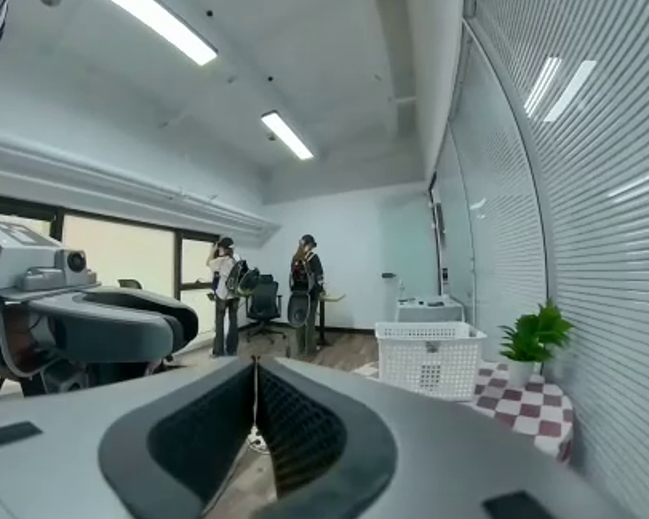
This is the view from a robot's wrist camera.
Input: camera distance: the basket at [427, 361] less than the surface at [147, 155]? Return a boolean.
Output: true
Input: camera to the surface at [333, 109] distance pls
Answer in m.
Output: 3.26
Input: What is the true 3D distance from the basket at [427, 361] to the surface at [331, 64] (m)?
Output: 3.07
